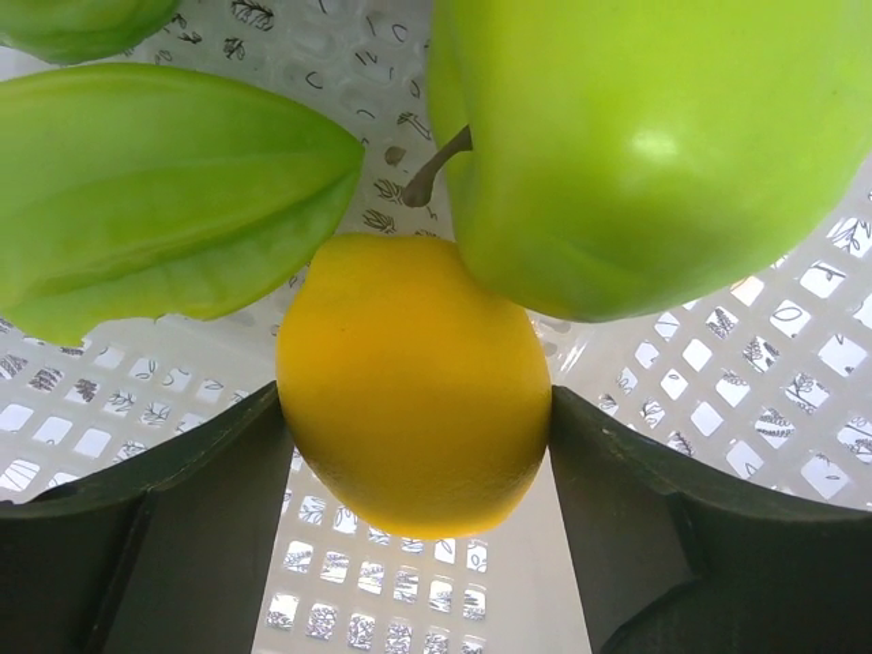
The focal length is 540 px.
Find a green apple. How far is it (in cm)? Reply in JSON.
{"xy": [654, 136], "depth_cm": 7.1}
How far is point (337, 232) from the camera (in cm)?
15.7
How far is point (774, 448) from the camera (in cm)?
11.5
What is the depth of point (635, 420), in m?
0.16
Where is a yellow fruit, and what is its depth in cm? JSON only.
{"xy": [409, 382], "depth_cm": 11.7}
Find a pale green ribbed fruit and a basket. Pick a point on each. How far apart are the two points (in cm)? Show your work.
Pale green ribbed fruit: pixel (150, 191), depth: about 10.4 cm
Basket: pixel (765, 353), depth: about 12.2 cm
Gap in the image plane: about 13.6 cm
Depth gap = 12.2 - 10.4 = 1.8 cm
Total distance = sqrt(gap in the image plane^2 + depth gap^2) = sqrt(13.6^2 + 1.8^2) = 13.7 cm
